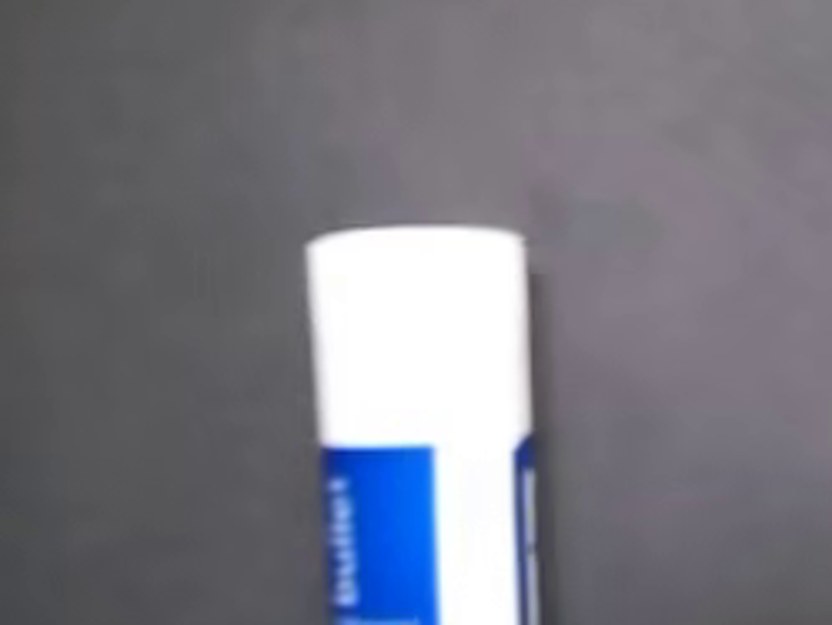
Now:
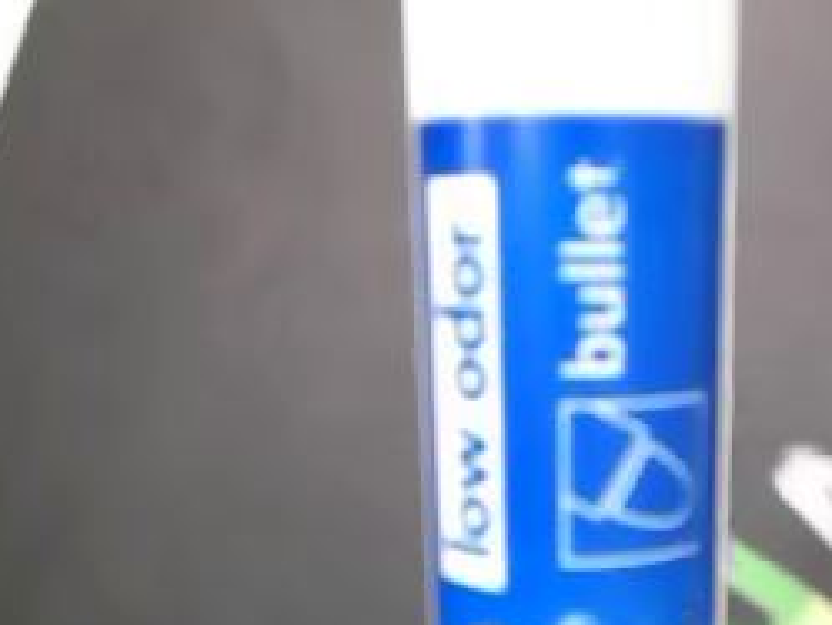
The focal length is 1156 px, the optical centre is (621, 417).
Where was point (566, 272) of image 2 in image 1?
moved
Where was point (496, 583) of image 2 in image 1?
moved
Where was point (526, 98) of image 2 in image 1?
moved
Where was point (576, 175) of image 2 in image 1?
moved
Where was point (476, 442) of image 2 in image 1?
moved
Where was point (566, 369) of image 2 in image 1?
moved
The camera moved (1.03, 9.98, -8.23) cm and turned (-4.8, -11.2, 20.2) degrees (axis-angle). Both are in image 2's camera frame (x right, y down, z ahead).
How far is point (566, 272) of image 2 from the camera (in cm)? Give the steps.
In image 1: it moved, so can't triangulate
Depth ~ 7.1 cm
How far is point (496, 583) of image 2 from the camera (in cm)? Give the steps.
In image 1: it moved, so can't triangulate
Depth ~ 7.7 cm
